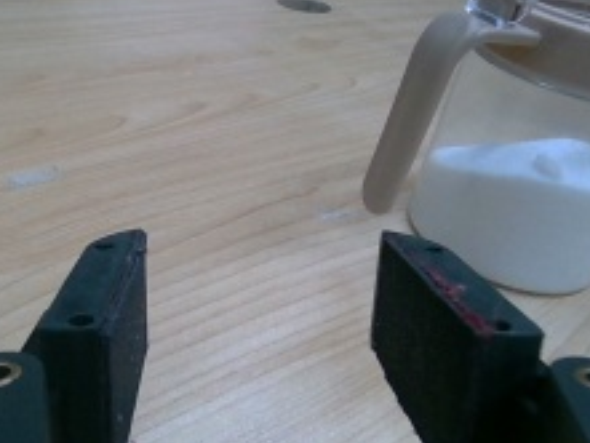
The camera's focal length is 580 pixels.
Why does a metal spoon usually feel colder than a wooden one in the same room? Metal conducts heat away from your hand faster than wood does.
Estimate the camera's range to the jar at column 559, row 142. It's 7.9 inches away.
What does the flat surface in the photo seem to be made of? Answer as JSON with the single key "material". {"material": "wood"}
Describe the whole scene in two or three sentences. Two dark gripper fingers reach in from the bottom of the view over a light tabletop with a wood-grain pattern. On the right stands a clear container with a beige handle, partly filled with a white substance. One of the gripper fingers has a reddish mark on its top.
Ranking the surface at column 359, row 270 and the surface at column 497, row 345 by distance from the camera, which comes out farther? The more distant is the surface at column 359, row 270.
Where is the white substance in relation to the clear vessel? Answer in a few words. Inside the clear vessel
